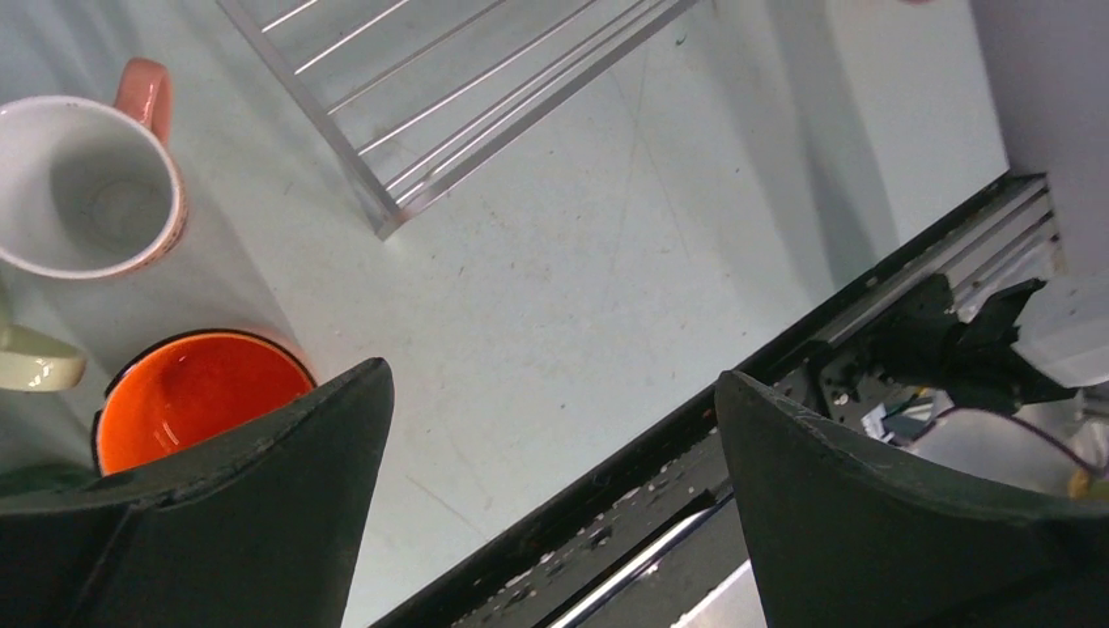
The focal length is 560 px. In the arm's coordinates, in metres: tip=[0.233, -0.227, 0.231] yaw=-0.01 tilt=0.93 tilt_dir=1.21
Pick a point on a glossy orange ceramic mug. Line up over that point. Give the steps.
Glossy orange ceramic mug: pixel (213, 378)
Going straight down, the gripper lands at: (406, 337)
Error right in the picture: about -0.106 m
Error up in the picture: about -0.019 m
Picture right, in the arm's axes = (cos(yaw), sin(yaw)) = (cos(-0.01), sin(-0.01)) = (1.000, -0.010)
Picture up, in the arm's axes = (-sin(yaw), cos(yaw)) = (0.010, 1.000)
Move = error right * picture right + error up * picture up = -0.106 * (1.000, -0.010) + (-0.019) * (0.010, 1.000) = (-0.106, -0.018) m
Target = tip + move = (0.233, -0.227) + (-0.106, -0.018) = (0.127, -0.245) m
Distance to move = sqrt((-0.106)^2 + (-0.018)^2) = 0.108 m
Already lined up (within 0.02 m)? 0.108 >= 0.02, so no
